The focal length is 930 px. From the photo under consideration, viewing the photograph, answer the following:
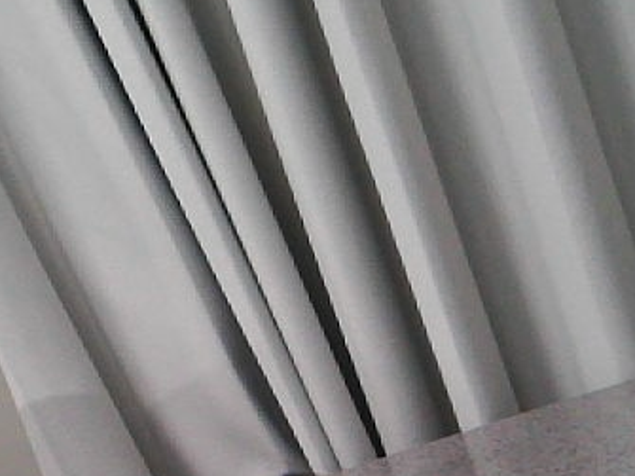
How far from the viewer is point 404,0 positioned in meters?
0.74

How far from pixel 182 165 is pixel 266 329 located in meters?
0.14

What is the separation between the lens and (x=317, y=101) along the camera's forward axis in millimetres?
730

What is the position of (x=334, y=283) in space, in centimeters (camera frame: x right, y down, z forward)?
(1.3, 3.5, 71.1)

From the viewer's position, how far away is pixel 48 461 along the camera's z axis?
68.5 centimetres

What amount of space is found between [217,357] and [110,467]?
117mm

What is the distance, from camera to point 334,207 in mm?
712

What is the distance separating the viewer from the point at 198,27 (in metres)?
0.74

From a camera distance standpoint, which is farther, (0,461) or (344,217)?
(344,217)

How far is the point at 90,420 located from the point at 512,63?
1.354 feet

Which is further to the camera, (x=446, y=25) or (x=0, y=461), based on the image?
(x=446, y=25)

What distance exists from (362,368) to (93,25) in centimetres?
33.9

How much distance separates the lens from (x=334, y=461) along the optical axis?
0.70 metres

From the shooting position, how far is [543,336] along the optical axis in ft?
2.38

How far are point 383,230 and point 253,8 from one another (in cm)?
19.8

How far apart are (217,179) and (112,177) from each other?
3.45 inches

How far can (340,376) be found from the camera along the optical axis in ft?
2.32

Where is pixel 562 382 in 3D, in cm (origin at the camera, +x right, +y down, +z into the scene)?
(18.7, 11.1, 72.8)

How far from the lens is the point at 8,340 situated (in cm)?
68.5

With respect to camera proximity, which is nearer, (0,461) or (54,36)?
(0,461)

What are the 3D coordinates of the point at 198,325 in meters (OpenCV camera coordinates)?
(-0.093, 0.068, 0.715)
